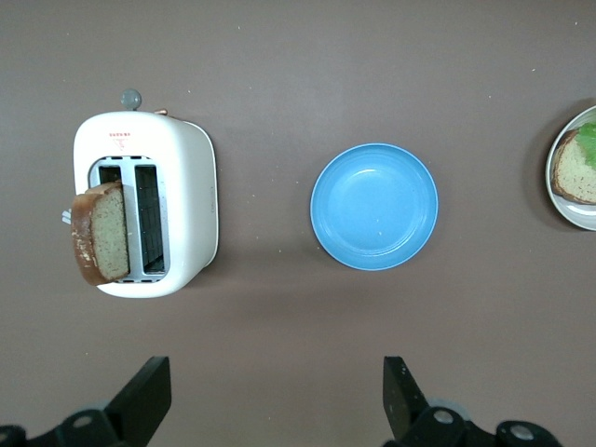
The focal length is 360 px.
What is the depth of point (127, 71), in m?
0.55
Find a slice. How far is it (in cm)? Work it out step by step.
Pixel: (100, 244)
Edges: (95, 187), (103, 283)
Apparent span = √((103 − 95)² + (283 − 187)²) = 96 px
True span ≈ 10.2 cm
Depth = focal length × true span / apparent span = 360 × 10.2 / 96 = 38.2 cm
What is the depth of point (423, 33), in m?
0.54
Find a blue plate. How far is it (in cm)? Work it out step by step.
Pixel: (375, 200)
Edges: (311, 206), (437, 206)
Apparent span = 437 − 311 = 126 px
True span ≈ 19.6 cm
Depth = focal length × true span / apparent span = 360 × 19.6 / 126 = 56.0 cm
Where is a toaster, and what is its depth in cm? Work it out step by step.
Pixel: (160, 155)
Edges: (142, 112), (151, 297)
Apparent span = √((151 − 142)² + (297 − 112)²) = 185 px
True span ≈ 21.7 cm
Depth = focal length × true span / apparent span = 360 × 21.7 / 185 = 42.2 cm
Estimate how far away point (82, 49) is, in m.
0.54
